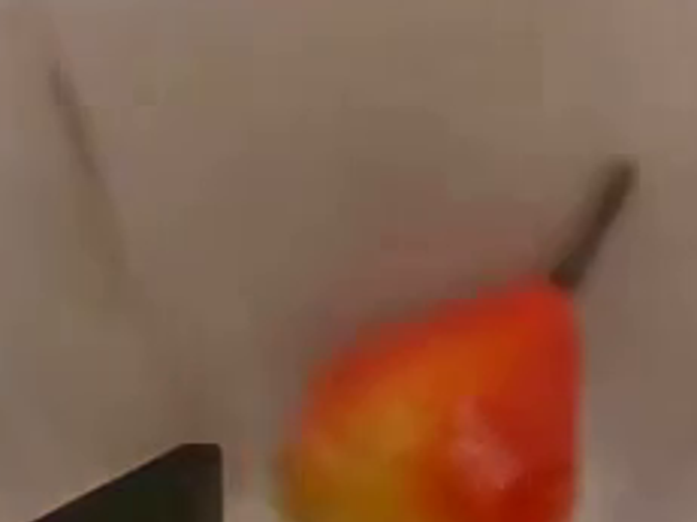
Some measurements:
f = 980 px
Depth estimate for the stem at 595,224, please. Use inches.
4.0 inches.
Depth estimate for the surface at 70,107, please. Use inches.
4.0 inches.
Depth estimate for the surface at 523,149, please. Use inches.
4.0 inches.
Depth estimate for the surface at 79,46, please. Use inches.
4.0 inches.
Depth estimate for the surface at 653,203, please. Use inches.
4.0 inches.
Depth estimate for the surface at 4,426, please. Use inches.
4.4 inches.
